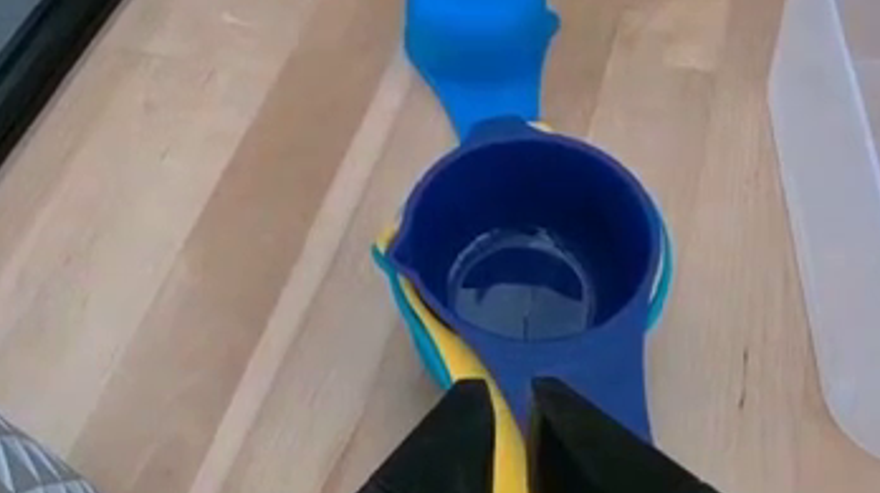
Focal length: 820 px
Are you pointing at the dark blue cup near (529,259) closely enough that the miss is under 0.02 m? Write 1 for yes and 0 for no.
0
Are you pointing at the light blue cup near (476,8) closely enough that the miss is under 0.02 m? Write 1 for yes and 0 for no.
0
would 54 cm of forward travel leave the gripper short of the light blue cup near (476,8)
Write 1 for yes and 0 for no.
0
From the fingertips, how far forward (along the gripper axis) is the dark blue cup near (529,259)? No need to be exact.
17 cm
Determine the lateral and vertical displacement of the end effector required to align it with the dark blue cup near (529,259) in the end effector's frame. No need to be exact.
right 2 cm, down 4 cm
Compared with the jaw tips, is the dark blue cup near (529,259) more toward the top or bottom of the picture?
top
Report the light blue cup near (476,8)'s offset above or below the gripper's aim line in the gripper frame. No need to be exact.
up 4 cm
